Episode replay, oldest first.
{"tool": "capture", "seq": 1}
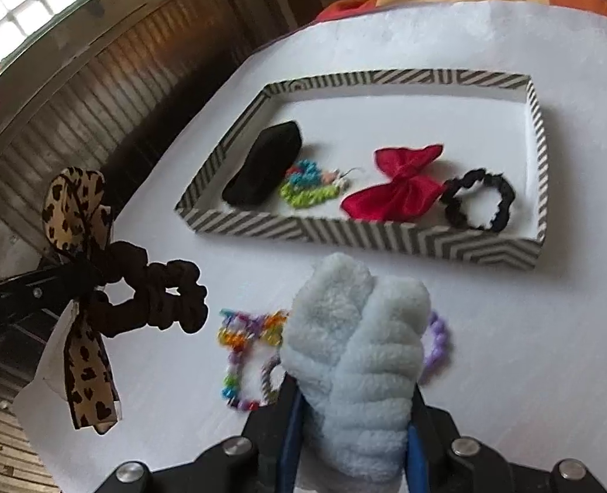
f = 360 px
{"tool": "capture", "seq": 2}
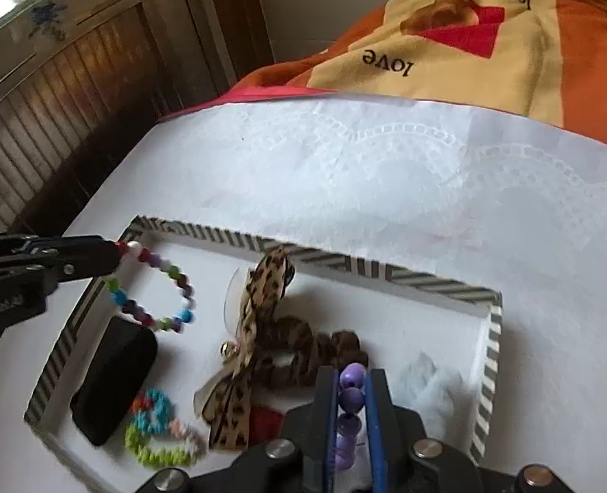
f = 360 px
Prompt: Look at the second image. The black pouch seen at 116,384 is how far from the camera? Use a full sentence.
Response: The depth of the black pouch seen at 116,384 is 9.1 inches.

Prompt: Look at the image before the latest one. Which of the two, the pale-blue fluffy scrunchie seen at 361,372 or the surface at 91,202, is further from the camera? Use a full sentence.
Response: Comparing how far the pale-blue fluffy scrunchie seen at 361,372 and the surface at 91,202 are from the camera, the farther is the surface at 91,202.

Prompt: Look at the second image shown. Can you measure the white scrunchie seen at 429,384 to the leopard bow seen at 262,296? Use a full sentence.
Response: Measured in 3D, the distance from the white scrunchie seen at 429,384 to the leopard bow seen at 262,296 is 4.8 inches.

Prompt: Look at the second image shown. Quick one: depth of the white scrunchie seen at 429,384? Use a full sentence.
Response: The camera is separated from the white scrunchie seen at 429,384 by 7.2 inches.

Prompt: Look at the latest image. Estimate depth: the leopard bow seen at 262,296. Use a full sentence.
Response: Along the camera's viewing axis, the leopard bow seen at 262,296 is 9.5 inches out.

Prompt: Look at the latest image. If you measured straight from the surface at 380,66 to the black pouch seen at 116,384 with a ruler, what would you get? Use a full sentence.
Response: The black pouch seen at 116,384 lies at a distance from the surface at 380,66 of about 15.0 inches.

